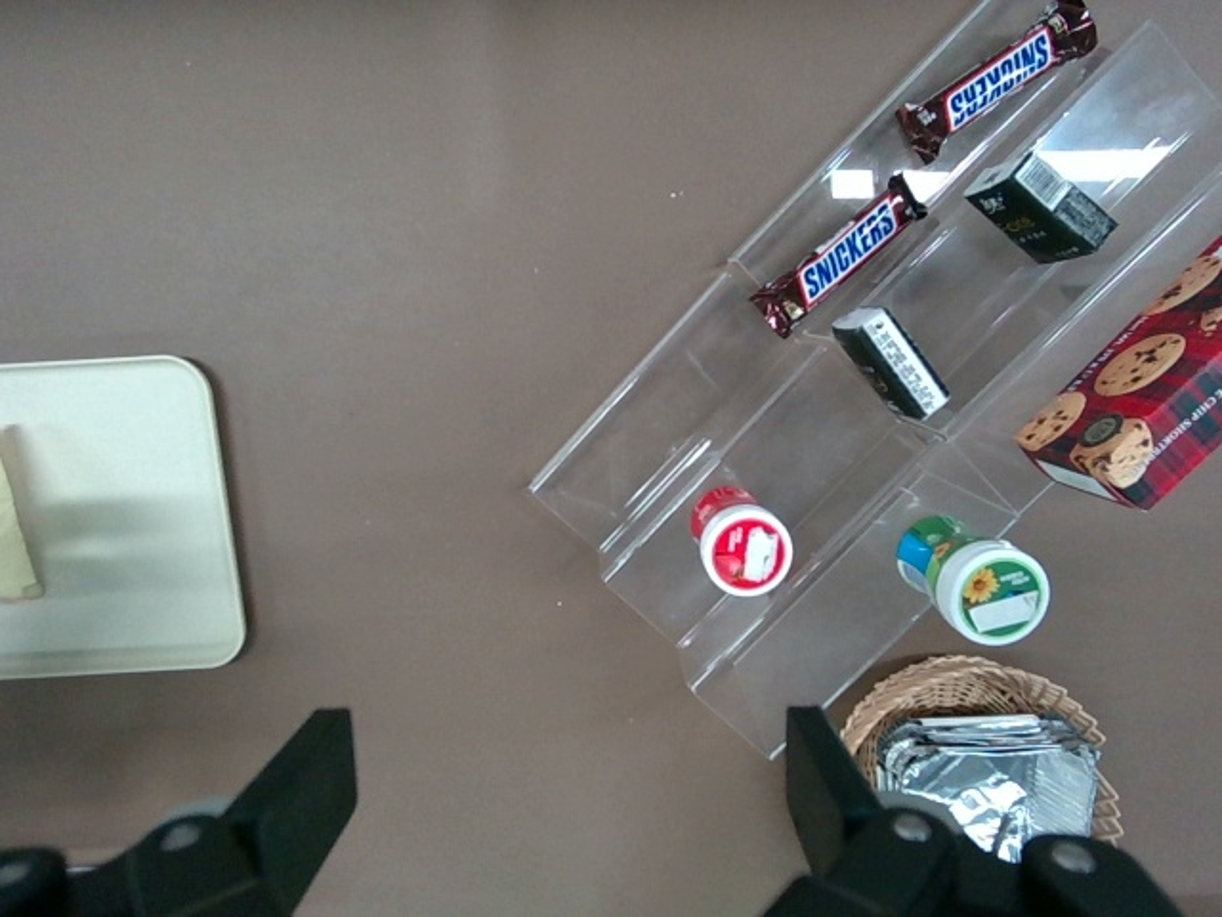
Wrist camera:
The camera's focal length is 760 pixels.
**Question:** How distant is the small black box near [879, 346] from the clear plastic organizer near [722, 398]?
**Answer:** 17.3 centimeters

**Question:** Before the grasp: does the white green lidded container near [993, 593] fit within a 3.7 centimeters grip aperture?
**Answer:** No

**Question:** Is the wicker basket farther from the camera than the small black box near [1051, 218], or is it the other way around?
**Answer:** The wicker basket

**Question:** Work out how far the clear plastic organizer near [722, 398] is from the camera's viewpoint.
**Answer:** 59.6 centimeters

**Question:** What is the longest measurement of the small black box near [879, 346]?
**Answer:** 7.6 centimeters

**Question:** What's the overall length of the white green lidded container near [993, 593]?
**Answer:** 8.9 centimeters

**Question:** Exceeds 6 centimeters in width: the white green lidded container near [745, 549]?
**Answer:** No

